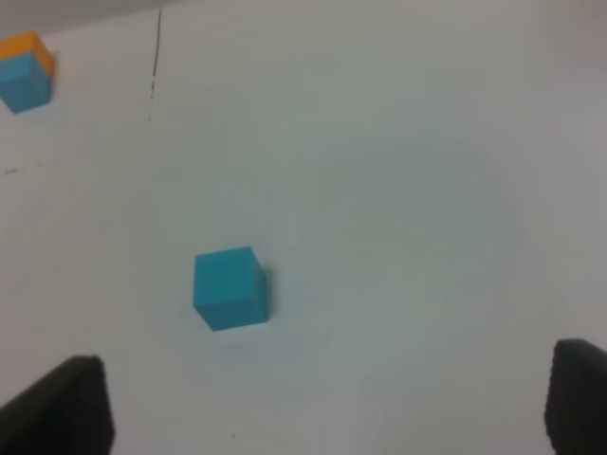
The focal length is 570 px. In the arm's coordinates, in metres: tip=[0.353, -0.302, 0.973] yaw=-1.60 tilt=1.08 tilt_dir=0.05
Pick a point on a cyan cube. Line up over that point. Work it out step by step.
Cyan cube: at (229, 287)
Going straight down, the gripper lands: below the image
Gap right in the image ~ -0.082 m
Gap up in the image ~ 0.164 m
Image right, in the arm's axes = (cos(yaw), sin(yaw)) = (cos(-1.60), sin(-1.60)) = (-0.029, -1.000)
Image up, in the arm's axes = (-sin(yaw), cos(yaw)) = (1.000, -0.029)
Move = gap right * image right + gap up * image up = -0.082 * (-0.029, -1.000) + 0.164 * (1.000, -0.029) = (0.166, 0.077) m
Target = tip + move = (0.353, -0.302) + (0.166, 0.077) = (0.519, -0.225) m
Distance to move = sqrt(0.166**2 + 0.077**2) = 0.183 m
Lined up before the move (within 0.02 m)? 0.183 >= 0.02, so no
